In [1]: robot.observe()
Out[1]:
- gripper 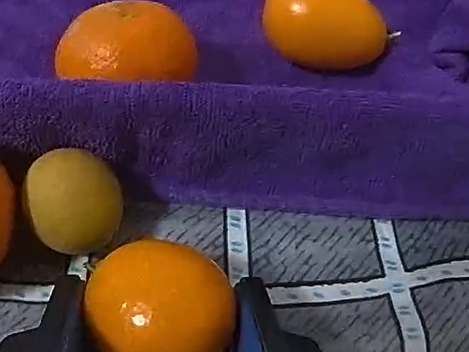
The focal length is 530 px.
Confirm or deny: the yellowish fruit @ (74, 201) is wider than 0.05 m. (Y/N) N
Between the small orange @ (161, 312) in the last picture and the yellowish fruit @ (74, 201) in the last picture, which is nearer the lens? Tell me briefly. It's the small orange.
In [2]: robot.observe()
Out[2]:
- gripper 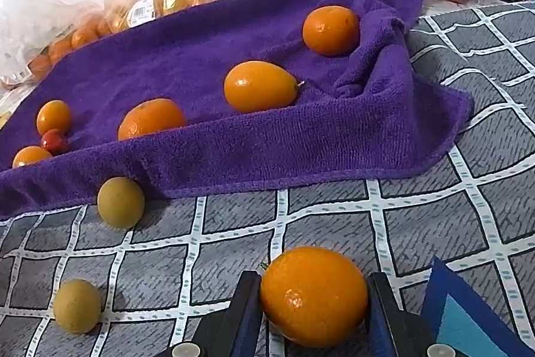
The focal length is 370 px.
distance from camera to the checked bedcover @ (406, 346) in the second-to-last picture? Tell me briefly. 0.112 m or so.
